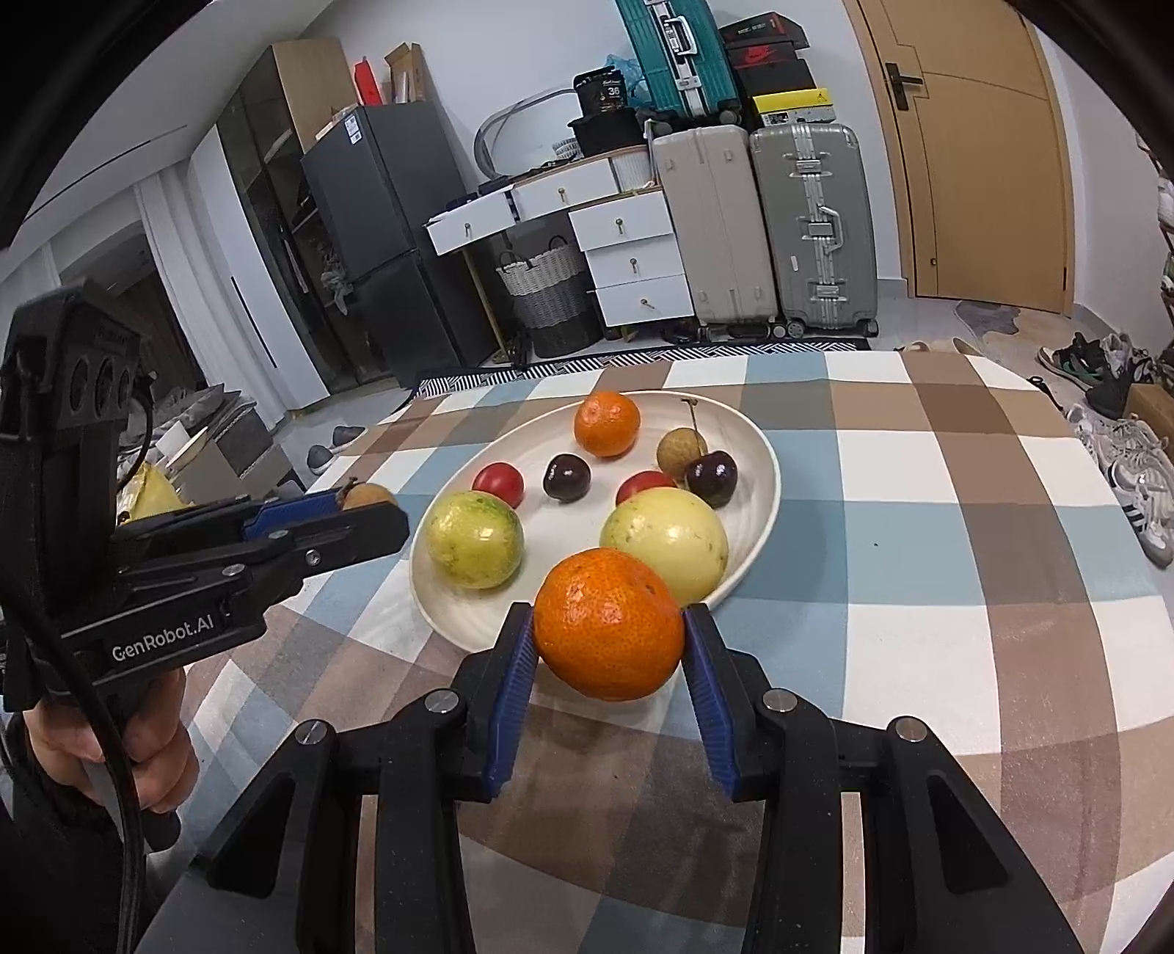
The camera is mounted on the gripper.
Would the camera flash's light be stronger by the time it reached the orange at pixel (609, 627) than at the small brown fruit at pixel (682, 445)? -> Yes.
If someone wrongly assumed the small brown fruit at pixel (682, 445) and the orange at pixel (609, 627) were equally far from the camera, would they overestimate or underestimate how big the small brown fruit at pixel (682, 445) is compared with the orange at pixel (609, 627)? -> Underestimate.
